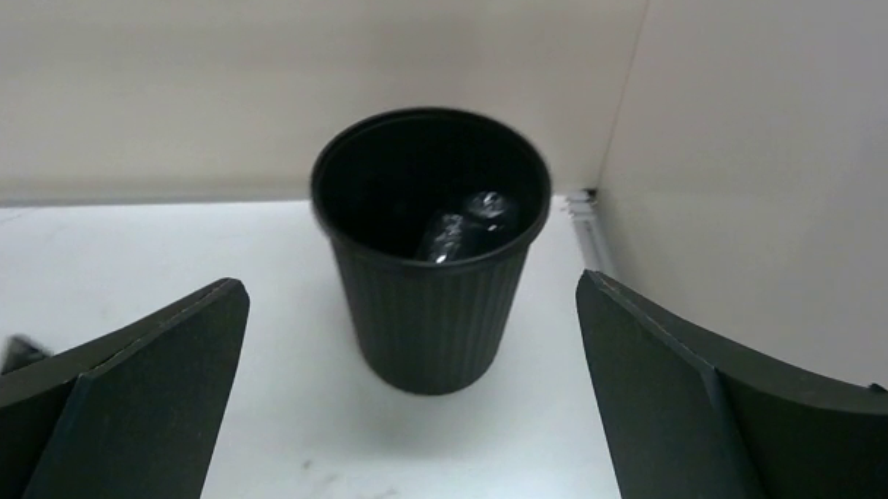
Operator: What is the separation between the fingertips and the black bin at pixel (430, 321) in cm?
Robot: 41.9
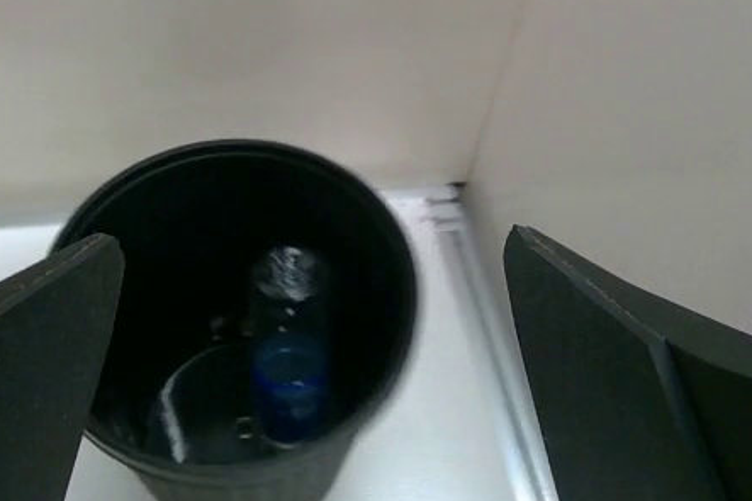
Operator: What is the separation between the fingertips and the bottle in cm?
Robot: 36.2
